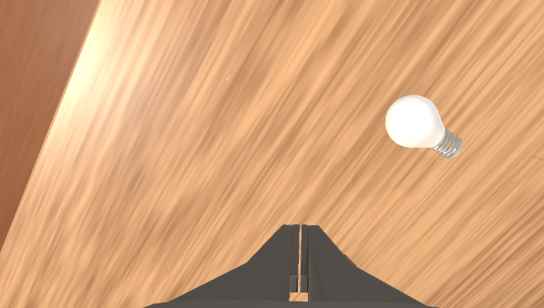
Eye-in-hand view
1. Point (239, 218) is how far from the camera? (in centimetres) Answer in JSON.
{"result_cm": 24.4}
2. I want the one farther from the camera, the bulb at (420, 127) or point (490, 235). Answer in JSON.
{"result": "point (490, 235)"}
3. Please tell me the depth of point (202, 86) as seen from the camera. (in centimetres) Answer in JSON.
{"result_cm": 21.1}
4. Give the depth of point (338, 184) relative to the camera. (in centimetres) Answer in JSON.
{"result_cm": 22.9}
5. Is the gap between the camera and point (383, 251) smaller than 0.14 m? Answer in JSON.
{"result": false}
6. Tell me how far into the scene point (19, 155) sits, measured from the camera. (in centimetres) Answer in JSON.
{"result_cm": 119.4}
